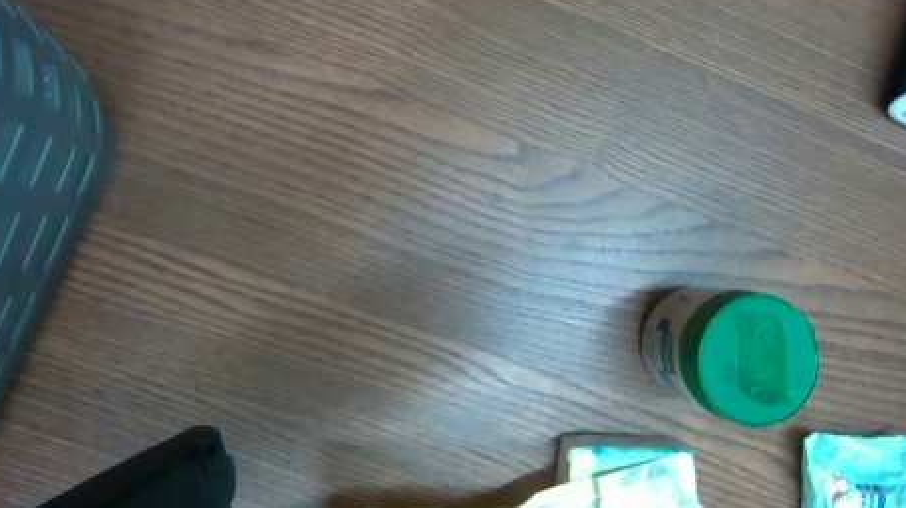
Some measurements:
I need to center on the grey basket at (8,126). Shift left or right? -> The answer is left.
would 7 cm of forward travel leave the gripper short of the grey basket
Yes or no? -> Yes.
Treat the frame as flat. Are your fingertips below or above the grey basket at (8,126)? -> In the frame, the fingertips are below the grey basket at (8,126).
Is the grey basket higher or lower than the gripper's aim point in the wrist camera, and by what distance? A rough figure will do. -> You need 1 cm up.
